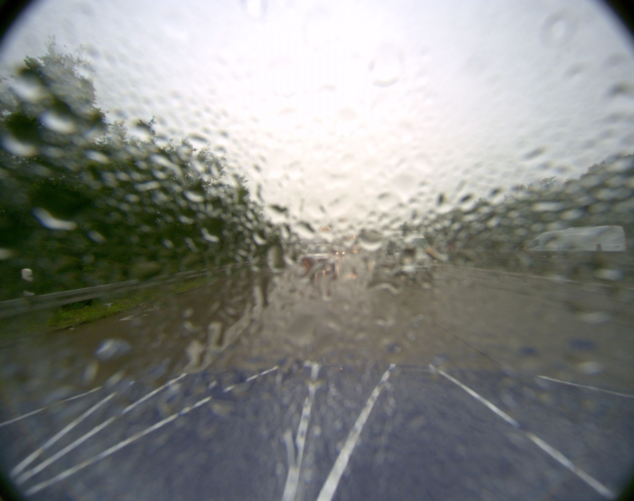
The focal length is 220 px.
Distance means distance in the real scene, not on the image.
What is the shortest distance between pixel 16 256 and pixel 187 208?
28.8 ft

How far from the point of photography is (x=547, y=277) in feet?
35.0

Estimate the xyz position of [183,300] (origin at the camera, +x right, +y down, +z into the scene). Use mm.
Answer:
(-4809, 1681, 7951)

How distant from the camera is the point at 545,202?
36619 millimetres

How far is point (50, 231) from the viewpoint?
837 cm

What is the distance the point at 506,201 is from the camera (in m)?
50.9

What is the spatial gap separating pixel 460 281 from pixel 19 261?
661 inches

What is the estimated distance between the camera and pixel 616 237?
49.5ft

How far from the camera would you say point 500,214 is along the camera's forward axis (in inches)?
1856

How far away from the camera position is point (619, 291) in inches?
308

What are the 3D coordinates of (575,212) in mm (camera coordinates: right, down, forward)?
(38719, -6130, 33465)

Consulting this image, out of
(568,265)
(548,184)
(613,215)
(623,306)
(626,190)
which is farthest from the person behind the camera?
(548,184)

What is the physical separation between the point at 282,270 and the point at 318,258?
5.00 m

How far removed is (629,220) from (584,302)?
1408 inches

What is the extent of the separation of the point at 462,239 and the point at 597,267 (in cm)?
3016

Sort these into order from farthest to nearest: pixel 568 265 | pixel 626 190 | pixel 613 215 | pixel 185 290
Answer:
1. pixel 626 190
2. pixel 613 215
3. pixel 568 265
4. pixel 185 290

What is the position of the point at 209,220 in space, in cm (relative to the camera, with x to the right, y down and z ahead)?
(-954, -281, 1946)

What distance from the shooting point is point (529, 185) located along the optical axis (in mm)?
48696

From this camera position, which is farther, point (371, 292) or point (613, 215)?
point (613, 215)

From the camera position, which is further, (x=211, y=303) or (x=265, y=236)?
(x=265, y=236)

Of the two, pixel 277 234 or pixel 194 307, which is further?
pixel 277 234

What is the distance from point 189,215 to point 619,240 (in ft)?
97.2

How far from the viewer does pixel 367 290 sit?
29.6ft
